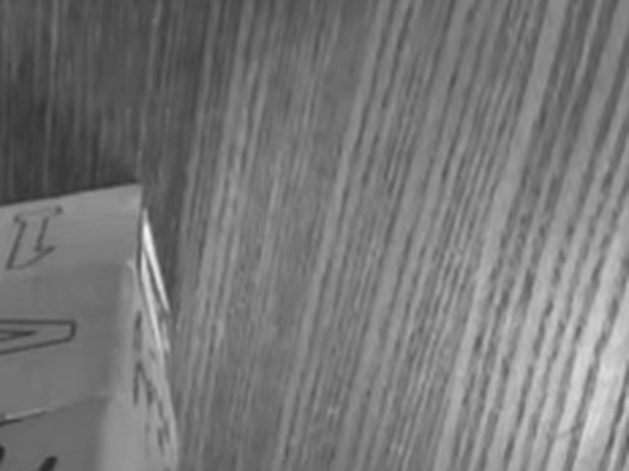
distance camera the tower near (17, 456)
Approx. 3.4 in
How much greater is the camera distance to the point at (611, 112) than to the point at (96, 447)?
Approx. 2.6 in
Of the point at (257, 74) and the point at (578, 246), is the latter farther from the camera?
Yep
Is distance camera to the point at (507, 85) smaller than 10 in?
Yep
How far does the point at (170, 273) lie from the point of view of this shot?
Approx. 6.1 in
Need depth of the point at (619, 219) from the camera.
Approx. 6.4 in
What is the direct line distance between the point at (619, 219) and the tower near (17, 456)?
Approx. 4.6 in
